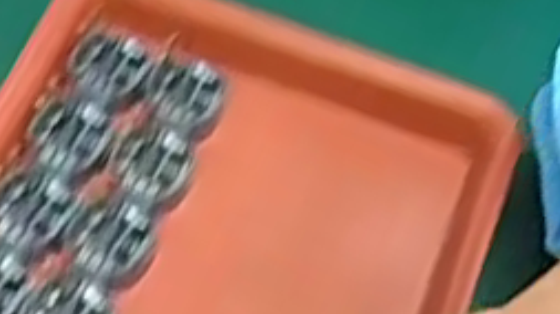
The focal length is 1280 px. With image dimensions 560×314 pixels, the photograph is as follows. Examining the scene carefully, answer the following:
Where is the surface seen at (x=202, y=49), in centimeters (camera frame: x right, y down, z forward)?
(-2.6, -3.6, 42.7)

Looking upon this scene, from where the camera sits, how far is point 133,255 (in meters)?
0.39

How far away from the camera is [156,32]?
42.9cm

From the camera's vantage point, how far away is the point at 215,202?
1.322 feet

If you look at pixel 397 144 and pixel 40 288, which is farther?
pixel 397 144

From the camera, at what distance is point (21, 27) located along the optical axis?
1.791 ft

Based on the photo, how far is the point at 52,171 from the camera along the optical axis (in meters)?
0.40

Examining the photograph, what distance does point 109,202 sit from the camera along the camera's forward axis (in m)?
0.39

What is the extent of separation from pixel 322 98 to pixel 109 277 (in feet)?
0.32

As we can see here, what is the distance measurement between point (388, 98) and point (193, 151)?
6.8 cm

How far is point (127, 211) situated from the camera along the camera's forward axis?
15.42 inches

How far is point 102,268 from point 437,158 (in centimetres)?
11.8

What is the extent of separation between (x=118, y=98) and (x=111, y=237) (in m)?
0.05

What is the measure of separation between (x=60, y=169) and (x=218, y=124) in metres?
0.05

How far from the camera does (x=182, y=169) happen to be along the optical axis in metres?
0.40

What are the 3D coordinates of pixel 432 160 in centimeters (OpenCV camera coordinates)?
(5.0, 0.1, 42.3)

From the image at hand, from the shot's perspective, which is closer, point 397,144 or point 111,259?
point 111,259

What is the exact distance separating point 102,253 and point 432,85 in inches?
4.80

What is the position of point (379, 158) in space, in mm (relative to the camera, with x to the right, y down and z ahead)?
(33, 0, 424)

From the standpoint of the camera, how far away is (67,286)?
37.5 centimetres
